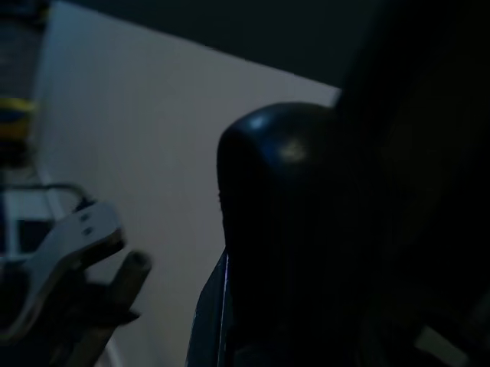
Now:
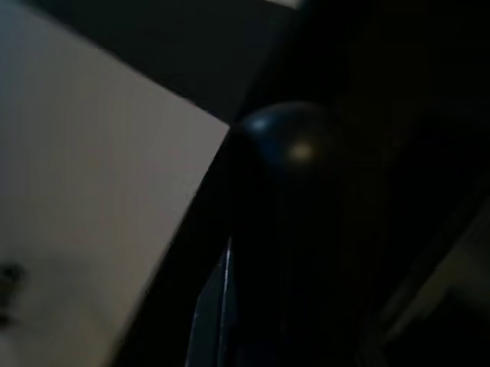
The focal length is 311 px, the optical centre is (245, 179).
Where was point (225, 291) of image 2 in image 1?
on the gripper
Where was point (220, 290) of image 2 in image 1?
on the gripper
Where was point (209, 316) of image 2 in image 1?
on the gripper
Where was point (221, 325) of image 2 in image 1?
on the gripper
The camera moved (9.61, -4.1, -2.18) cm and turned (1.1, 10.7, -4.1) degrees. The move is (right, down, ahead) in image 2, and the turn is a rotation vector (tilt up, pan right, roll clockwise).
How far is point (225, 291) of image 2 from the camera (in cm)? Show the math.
In image 1: it moves with the camera, so can't triangulate
Estimated depth ≈ 7.7 cm
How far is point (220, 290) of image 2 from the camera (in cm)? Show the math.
In image 1: it moves with the camera, so can't triangulate
Estimated depth ≈ 7.8 cm
